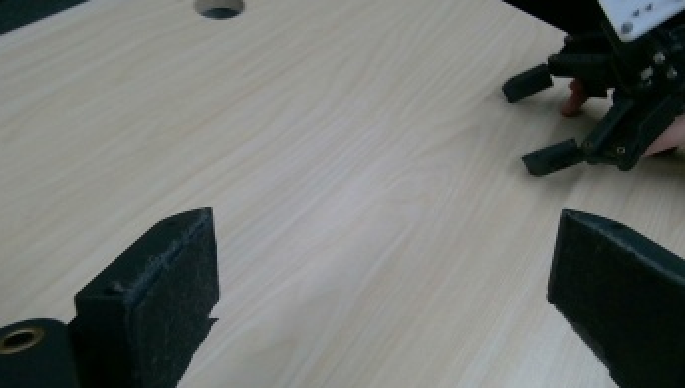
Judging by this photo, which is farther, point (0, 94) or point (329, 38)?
point (329, 38)

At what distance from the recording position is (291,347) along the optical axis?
0.809ft

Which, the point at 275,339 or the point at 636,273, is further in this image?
the point at 275,339

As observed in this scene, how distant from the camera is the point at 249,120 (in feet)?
1.147

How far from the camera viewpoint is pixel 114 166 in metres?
0.306

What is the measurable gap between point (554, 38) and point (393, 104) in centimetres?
23.8

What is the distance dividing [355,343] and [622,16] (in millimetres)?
270

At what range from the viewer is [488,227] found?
12.45 inches

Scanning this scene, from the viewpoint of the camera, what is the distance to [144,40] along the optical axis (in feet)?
1.281

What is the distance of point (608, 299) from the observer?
7.9 centimetres

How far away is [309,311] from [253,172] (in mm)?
114

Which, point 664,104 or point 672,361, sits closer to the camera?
point 672,361

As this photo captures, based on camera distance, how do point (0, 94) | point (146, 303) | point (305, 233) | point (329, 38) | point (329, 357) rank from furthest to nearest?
point (329, 38) > point (0, 94) > point (305, 233) > point (329, 357) > point (146, 303)

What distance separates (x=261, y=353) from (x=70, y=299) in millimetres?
116

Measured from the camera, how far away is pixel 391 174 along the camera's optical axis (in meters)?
0.335

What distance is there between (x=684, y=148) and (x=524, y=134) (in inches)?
6.32

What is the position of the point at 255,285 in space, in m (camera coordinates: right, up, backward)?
(-0.054, -0.057, -0.266)

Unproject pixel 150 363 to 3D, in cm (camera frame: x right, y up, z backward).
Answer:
(-3.0, -2.7, -6.7)

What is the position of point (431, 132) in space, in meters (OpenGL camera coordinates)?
(0.076, 0.053, -0.369)

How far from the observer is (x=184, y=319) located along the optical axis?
0.079m

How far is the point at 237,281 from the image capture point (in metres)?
0.266

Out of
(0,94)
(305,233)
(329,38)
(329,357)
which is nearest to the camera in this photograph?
(329,357)

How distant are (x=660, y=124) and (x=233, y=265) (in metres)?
0.310
